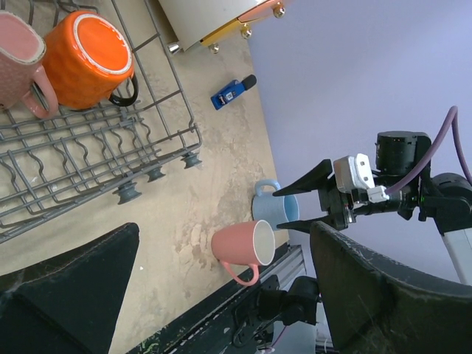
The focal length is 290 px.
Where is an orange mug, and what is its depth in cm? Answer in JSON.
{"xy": [87, 62], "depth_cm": 29.9}
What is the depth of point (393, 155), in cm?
40.5
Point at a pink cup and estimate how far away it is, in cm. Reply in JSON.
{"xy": [245, 243], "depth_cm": 50.5}
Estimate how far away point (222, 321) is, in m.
0.537
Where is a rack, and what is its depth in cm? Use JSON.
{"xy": [64, 160], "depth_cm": 34.9}
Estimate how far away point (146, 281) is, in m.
0.422
